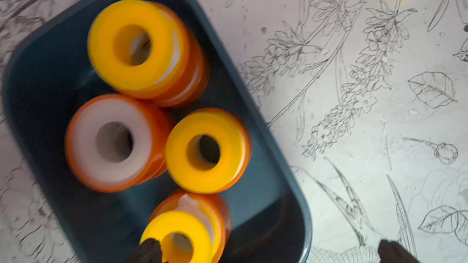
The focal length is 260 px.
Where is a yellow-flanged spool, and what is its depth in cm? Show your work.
Location: (205, 171)
Edges: (166, 156), (250, 146)
Size in pixels = √((250 - 166)² + (156 - 146)²) = 85 px
Physical size ≈ 6.5 cm
Depth = focal length · physical size / size in pixels = 260 · 6.5 / 85 = 19.9 cm
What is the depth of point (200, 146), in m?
0.234
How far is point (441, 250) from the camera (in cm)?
25.3
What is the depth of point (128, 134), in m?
0.228
